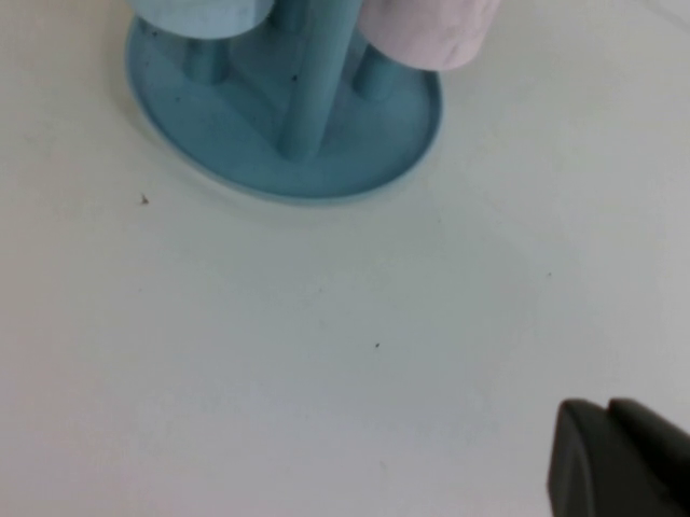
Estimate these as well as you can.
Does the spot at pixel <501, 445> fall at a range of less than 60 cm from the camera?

Yes

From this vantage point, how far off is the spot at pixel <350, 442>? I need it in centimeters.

30.3 cm

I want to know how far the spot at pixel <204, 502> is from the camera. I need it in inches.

10.8 in

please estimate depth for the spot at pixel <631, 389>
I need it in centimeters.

36.0 cm

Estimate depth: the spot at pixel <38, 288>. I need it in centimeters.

29.8 cm

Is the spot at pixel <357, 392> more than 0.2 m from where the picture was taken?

Yes

